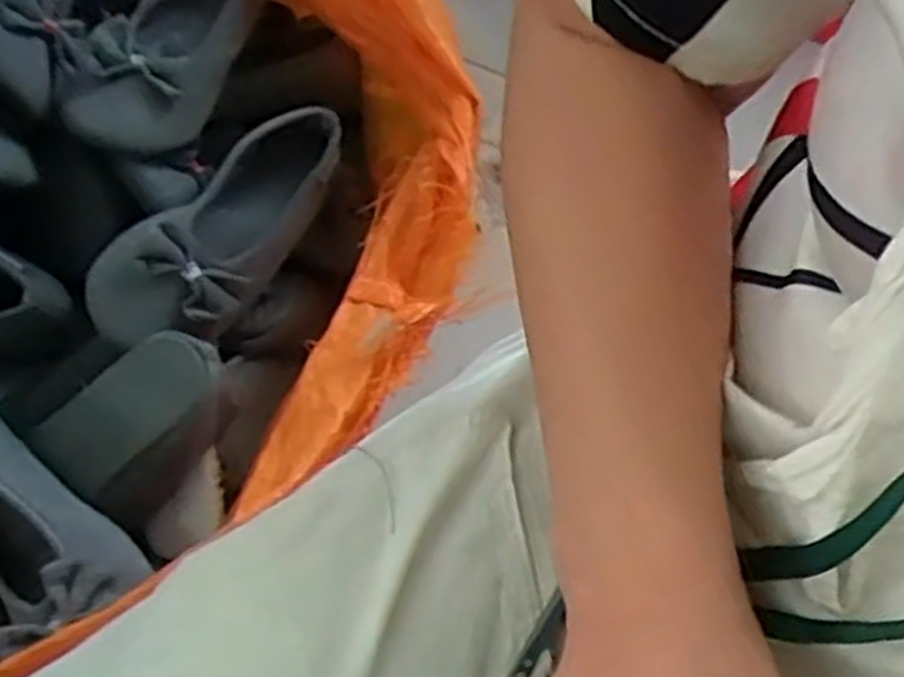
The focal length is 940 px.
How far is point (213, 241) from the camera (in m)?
0.638
